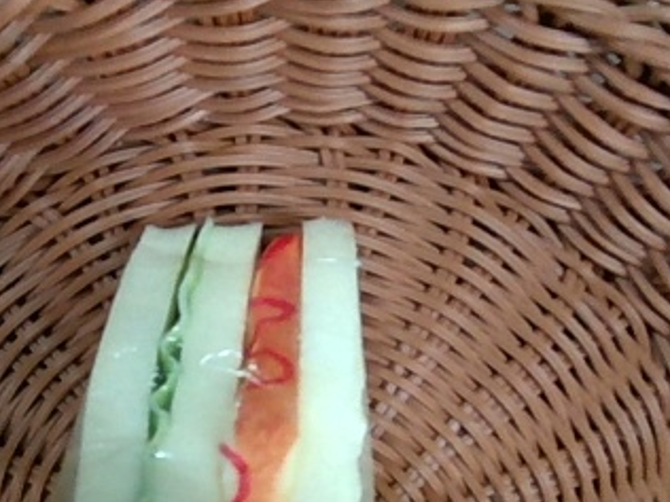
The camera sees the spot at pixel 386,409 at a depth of 19.9 cm.
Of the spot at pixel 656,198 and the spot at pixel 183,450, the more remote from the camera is the spot at pixel 656,198.
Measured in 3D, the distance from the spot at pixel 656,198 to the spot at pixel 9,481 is 16.0 cm.
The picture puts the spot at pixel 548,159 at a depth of 19.2 cm.
